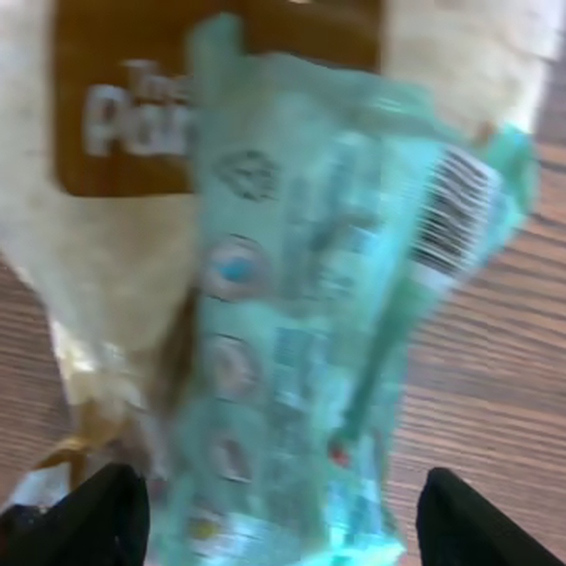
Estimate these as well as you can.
What is the real-world size of the barcode at pixel 464,181 at its longest? Roughly is fine.
I'd guess 1 inch.
